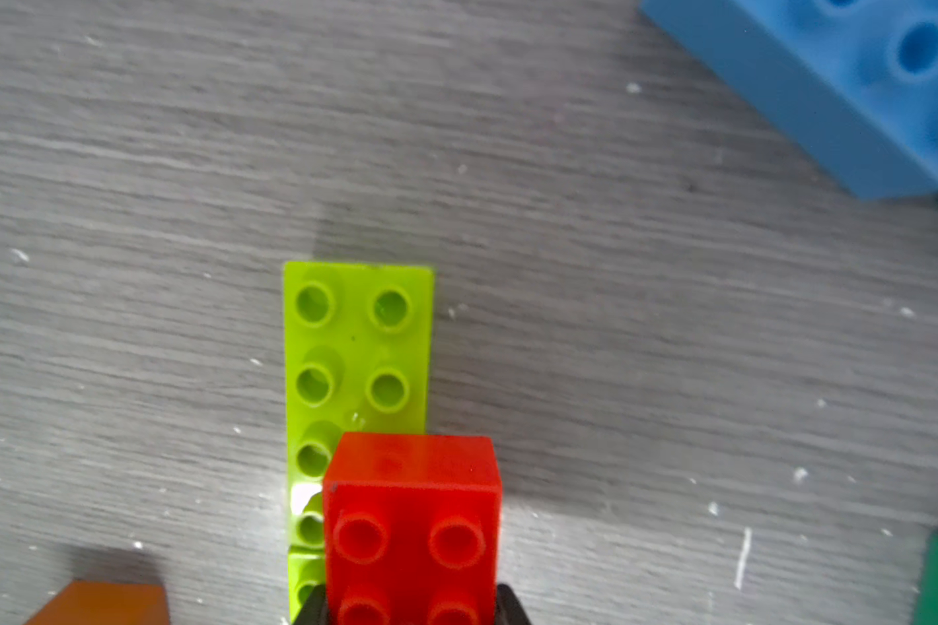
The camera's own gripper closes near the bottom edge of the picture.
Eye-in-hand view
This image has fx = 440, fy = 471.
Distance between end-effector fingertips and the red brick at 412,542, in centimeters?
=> roughly 2.6 cm
